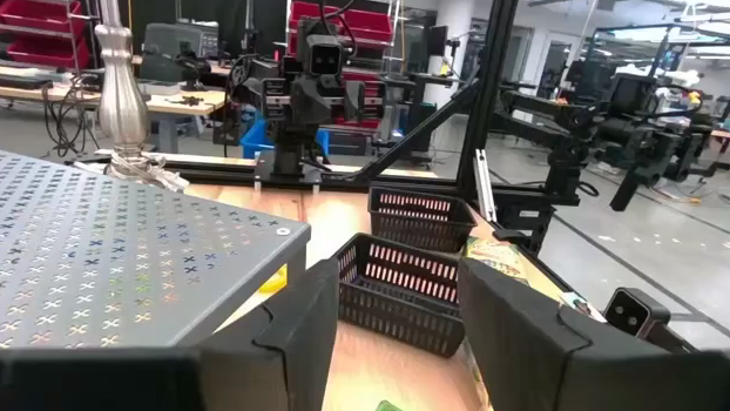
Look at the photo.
So how far away from us is the spot at (394,87) in this picture?
[A] 575 centimeters [B] 403 centimeters
=> [B]
Say the depth of the spot at (73,176).
[A] 31 centimeters [B] 48 centimeters [C] 19 centimeters [D] 75 centimeters
=> [A]
What is the distance between the spot at (356,290) and the spot at (428,38), measured point to point?
[A] 698 centimeters [B] 459 centimeters [C] 1061 centimeters
=> [B]
is the spot at (356,290) further away than 20 centimeters from cam
[A] No [B] Yes
=> [B]
Camera-to-spot at (428,38) range?
[A] 441 centimeters [B] 945 centimeters [C] 206 centimeters
=> [A]
Pick the farther one: the spot at (701,278) or the spot at (114,288).
[A] the spot at (701,278) [B] the spot at (114,288)
=> [A]
